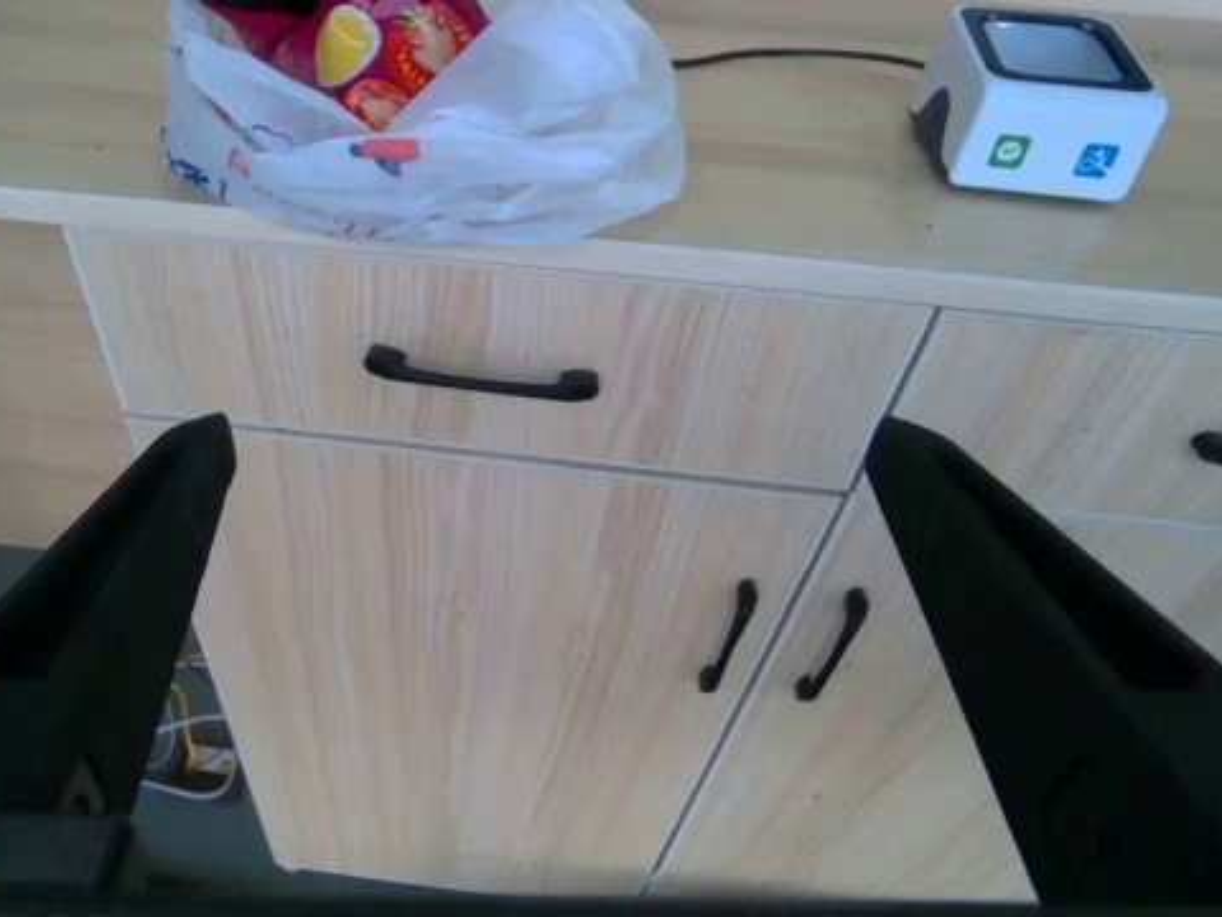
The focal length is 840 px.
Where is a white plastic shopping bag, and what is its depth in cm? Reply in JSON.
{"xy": [528, 154], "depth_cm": 36.5}
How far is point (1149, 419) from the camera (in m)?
0.452
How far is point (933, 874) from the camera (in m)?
0.878
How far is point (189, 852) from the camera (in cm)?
114.3
